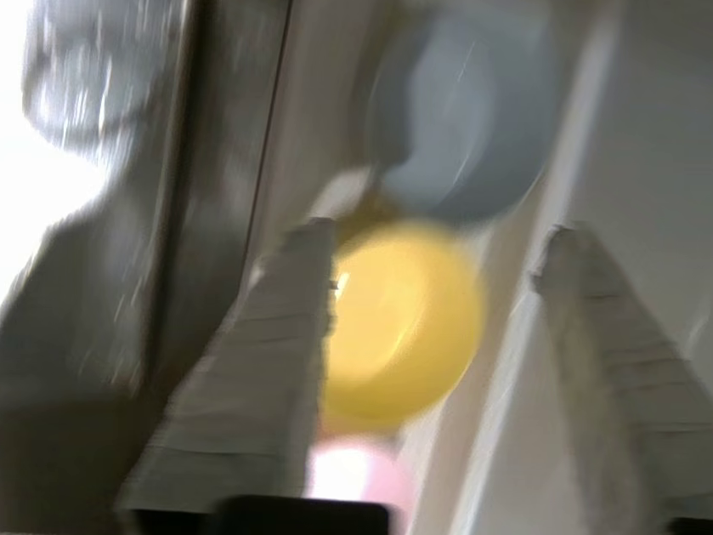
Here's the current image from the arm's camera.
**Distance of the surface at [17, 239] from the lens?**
45.9 cm.

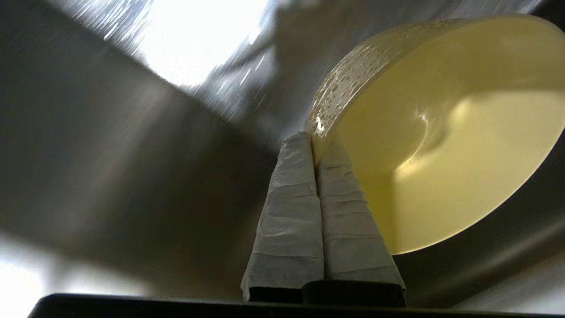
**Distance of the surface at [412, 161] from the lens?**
19.7 cm.

